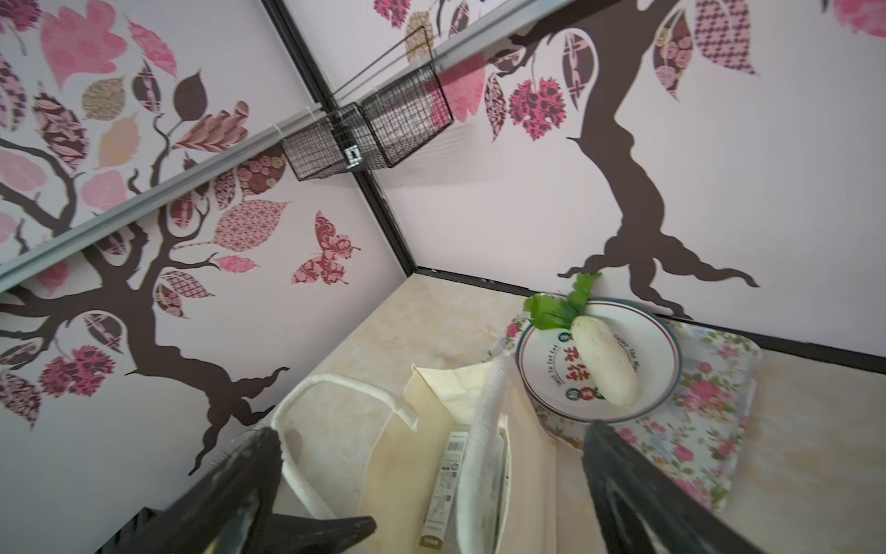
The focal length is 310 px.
In centimeters, what is the displacement from the camera's optical center to the white radish? Use the axes x right, y down, z forward.
Answer: [21.2, 10.0, 38.6]
